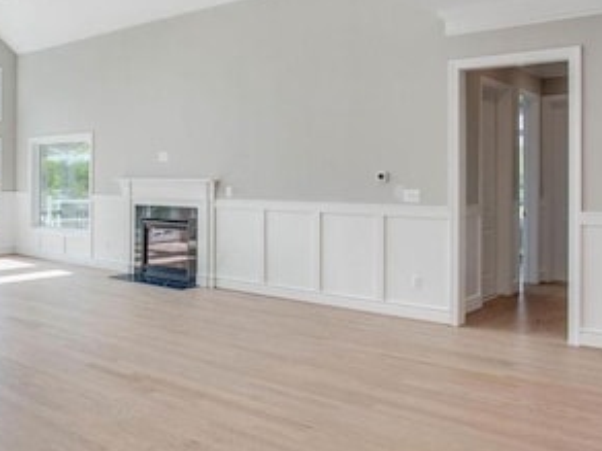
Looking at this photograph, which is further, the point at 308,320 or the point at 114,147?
the point at 114,147

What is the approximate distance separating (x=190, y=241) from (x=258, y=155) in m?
1.45

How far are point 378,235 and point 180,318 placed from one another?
2038mm

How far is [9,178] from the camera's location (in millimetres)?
9554

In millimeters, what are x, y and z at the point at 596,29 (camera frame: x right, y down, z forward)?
(2218, -1542, 5337)

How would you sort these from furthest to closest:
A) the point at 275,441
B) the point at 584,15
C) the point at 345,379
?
the point at 584,15
the point at 345,379
the point at 275,441

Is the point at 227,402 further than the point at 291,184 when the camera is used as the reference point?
No

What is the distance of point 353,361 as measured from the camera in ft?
15.6

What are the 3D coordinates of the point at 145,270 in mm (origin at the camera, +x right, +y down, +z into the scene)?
(-2053, 595, 8059)

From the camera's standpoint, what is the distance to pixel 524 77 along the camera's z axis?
26.3 feet

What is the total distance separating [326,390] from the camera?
4.09 meters

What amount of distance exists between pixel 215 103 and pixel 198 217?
4.49 feet

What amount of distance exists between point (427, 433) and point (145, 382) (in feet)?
5.47

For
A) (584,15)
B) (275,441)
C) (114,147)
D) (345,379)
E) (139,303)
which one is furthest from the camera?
(114,147)

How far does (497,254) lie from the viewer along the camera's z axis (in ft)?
24.5

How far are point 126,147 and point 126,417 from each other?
5.39m

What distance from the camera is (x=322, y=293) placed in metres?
6.69

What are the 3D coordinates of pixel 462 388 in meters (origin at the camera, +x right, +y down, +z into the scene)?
(0.94, 0.99, 4.31)

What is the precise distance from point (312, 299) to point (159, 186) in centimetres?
245

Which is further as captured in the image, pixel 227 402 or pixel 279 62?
pixel 279 62

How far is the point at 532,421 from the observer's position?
3.83m

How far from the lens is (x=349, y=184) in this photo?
6.45 meters

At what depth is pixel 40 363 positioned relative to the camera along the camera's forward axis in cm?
418
